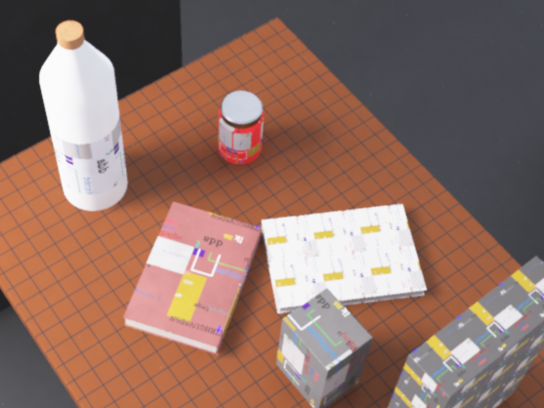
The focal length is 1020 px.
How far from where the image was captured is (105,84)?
3.881 feet

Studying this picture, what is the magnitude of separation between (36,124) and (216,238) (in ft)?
2.286

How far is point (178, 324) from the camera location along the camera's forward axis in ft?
4.134

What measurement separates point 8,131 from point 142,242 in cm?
62.1

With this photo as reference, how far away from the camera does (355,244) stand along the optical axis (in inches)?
52.88

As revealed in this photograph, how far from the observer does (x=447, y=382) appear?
98.1 centimetres

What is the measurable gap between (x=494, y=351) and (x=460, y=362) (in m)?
0.036

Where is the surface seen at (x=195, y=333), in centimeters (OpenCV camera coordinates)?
(-9.4, 16.0, 125.5)

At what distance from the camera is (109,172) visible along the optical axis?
131.0cm

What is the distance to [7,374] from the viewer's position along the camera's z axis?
2.223m

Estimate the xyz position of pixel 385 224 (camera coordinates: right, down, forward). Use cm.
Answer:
(15.0, 2.7, 136.3)

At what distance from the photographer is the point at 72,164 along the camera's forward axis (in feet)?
4.200

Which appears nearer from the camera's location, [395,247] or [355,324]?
[355,324]

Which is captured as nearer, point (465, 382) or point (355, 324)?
point (465, 382)

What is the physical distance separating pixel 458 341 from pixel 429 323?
0.302 meters

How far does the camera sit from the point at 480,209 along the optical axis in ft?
8.268

